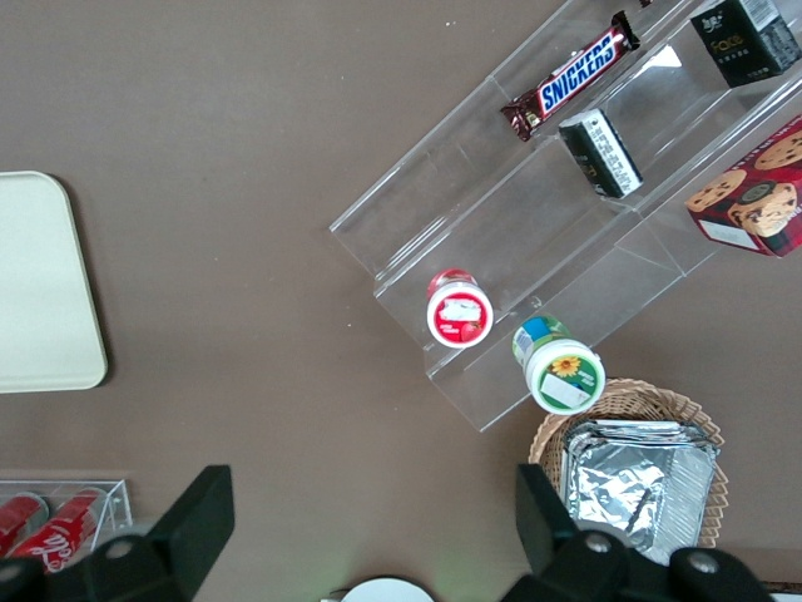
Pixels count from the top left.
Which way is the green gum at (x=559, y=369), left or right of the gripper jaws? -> Right.
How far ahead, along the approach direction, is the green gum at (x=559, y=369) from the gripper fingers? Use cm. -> 19.3 centimetres.
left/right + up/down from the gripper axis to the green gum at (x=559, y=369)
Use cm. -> Right 11.9 centimetres, then down 2.0 centimetres.
